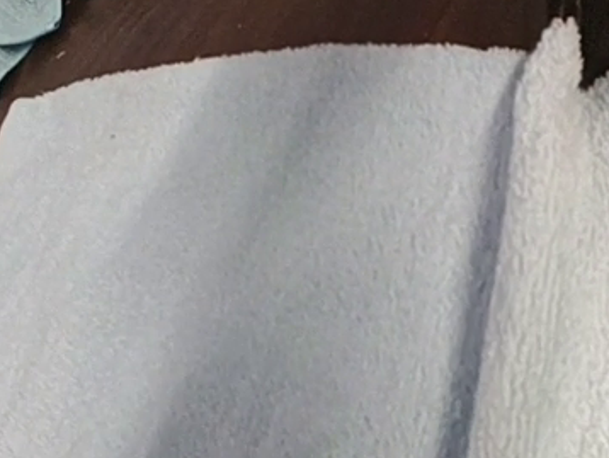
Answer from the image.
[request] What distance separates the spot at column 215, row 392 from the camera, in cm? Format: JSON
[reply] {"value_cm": 14.4}
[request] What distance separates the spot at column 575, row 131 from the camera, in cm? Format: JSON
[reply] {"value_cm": 12.0}
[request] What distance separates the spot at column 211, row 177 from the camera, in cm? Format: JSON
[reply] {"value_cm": 18.2}
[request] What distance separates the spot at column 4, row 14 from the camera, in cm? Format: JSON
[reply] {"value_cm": 37.0}
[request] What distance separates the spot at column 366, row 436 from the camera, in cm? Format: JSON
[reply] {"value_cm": 11.7}
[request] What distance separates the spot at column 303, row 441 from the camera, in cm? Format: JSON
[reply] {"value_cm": 12.4}
